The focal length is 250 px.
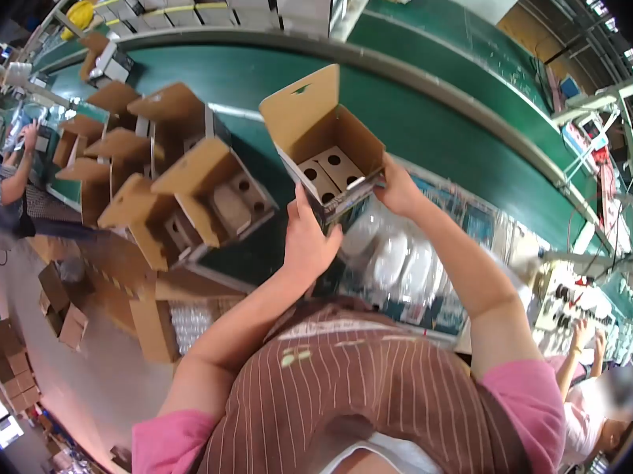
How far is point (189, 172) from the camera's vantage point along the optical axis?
331 millimetres

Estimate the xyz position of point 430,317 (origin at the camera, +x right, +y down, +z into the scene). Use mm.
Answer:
(295, 208, 559)

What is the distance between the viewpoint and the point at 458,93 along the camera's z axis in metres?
0.469

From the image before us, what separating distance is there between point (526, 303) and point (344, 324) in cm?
72.2

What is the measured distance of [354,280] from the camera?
1.811 ft

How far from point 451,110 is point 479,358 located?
56.4 cm

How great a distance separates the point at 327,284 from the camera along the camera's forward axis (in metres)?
0.554

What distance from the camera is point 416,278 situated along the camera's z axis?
44.4cm

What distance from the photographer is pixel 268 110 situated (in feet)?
0.917

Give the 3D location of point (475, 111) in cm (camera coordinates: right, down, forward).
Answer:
(41.4, -32.7, 47.2)

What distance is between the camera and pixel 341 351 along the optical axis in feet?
0.689

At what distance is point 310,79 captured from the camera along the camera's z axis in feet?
0.863

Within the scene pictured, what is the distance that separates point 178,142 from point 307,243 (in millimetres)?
407

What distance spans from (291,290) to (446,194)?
45.3 centimetres

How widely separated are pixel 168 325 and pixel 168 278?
0.809ft

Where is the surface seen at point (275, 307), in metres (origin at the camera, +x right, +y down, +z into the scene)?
(-0.061, 0.104, 0.346)

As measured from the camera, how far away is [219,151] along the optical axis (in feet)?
1.138
